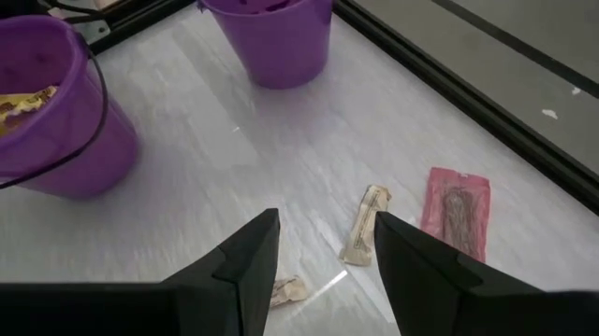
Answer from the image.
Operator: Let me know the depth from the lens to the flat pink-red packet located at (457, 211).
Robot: 28.0cm
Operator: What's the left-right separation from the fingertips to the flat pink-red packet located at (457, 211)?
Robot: Right: 13.4cm
